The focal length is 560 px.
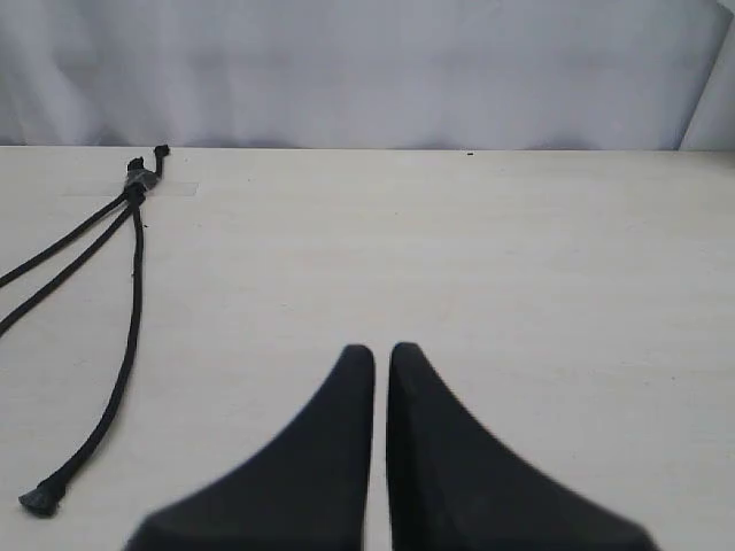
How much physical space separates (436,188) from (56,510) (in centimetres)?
46.2

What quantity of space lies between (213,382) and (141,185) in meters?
0.303

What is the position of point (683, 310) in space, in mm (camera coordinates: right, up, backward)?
(260, -48, -468)

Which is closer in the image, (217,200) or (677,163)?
(217,200)

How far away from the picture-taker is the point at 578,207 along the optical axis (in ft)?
2.001

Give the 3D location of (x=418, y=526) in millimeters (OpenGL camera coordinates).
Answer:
(6, -33, -68)

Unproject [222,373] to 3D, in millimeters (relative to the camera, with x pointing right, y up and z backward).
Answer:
(-101, -85, -400)

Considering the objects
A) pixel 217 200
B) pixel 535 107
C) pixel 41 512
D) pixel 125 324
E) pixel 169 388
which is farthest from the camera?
pixel 535 107

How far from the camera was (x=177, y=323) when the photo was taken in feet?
1.451

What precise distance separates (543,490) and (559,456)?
0.316 metres

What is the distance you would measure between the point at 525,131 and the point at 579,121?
6.6 centimetres

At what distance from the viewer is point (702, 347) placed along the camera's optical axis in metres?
0.432

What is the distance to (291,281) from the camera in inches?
19.28

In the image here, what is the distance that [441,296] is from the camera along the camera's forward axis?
0.476 meters

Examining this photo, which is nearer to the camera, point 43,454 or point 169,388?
point 43,454

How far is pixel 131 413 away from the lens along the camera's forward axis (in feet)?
1.215

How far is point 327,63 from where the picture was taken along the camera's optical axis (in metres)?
0.661

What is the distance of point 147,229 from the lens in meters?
0.556

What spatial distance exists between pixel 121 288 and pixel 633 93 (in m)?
0.615

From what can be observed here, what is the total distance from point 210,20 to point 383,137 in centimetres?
23.9

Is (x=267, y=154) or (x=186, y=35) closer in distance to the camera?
(x=186, y=35)

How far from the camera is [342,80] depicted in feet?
2.210

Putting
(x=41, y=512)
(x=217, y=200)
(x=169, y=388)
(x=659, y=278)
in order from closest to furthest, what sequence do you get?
(x=41, y=512) → (x=169, y=388) → (x=659, y=278) → (x=217, y=200)
